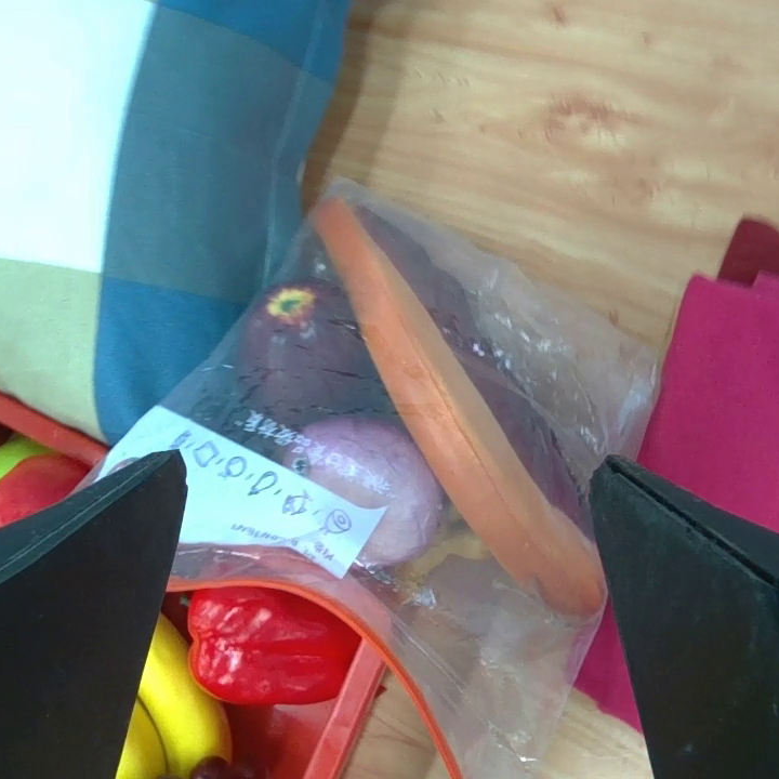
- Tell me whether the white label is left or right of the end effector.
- left
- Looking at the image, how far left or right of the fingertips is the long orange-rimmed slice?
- right by 0.024 m
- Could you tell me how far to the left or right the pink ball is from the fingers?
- left by 0.005 m
